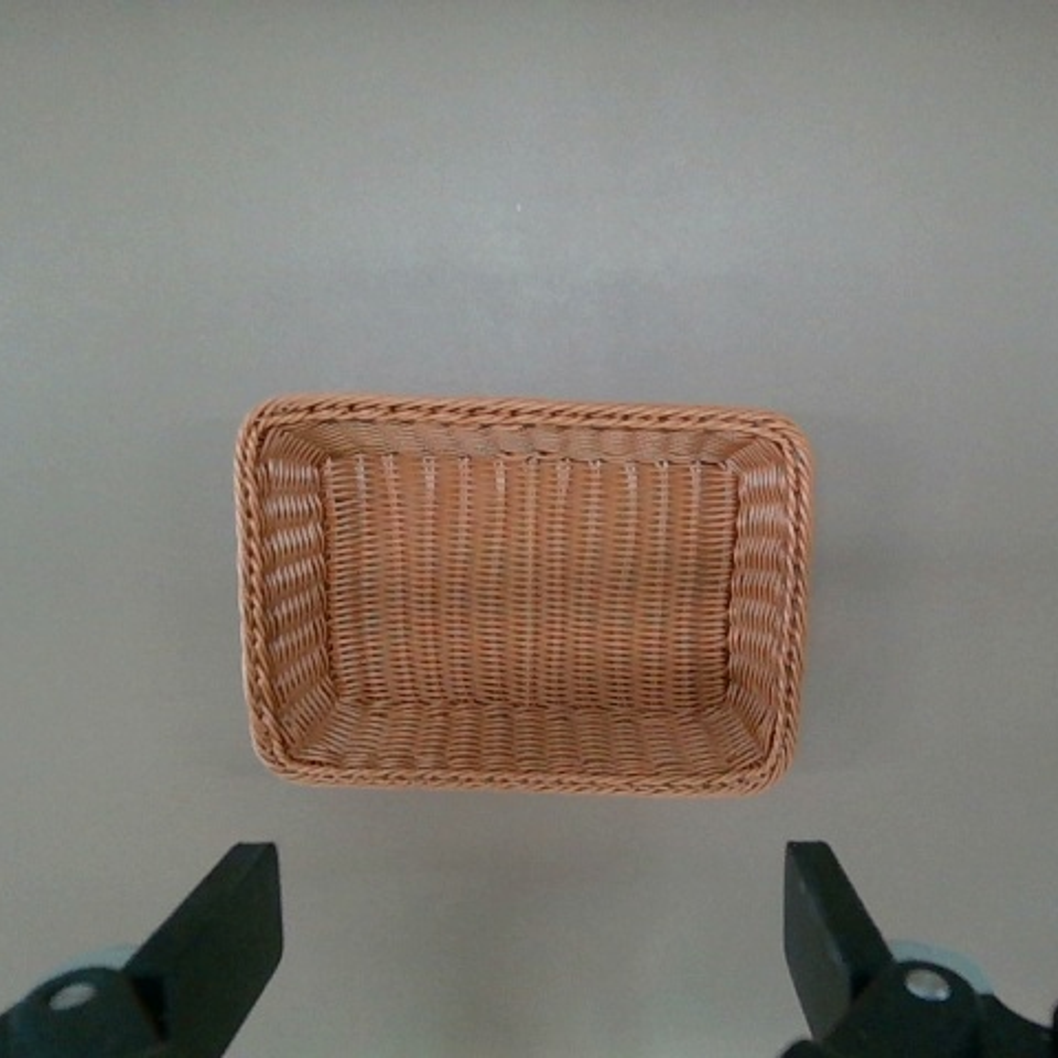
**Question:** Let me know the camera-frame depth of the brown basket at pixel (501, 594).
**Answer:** 57cm.

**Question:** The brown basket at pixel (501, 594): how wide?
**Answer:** 24cm.

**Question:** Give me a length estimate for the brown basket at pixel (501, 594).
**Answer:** 34cm.

